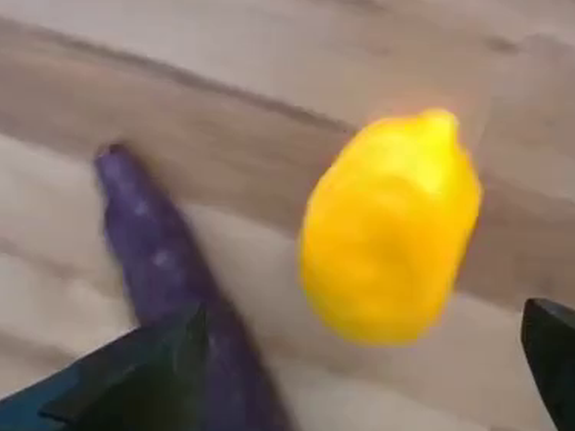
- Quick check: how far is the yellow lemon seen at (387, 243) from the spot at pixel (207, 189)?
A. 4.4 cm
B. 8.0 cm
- B.
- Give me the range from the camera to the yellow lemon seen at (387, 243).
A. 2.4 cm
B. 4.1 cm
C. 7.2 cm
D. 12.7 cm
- D.
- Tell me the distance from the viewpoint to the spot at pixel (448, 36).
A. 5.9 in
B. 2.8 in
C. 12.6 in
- A.
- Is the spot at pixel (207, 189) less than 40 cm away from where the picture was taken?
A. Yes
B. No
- A.
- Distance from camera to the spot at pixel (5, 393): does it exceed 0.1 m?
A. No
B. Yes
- B.
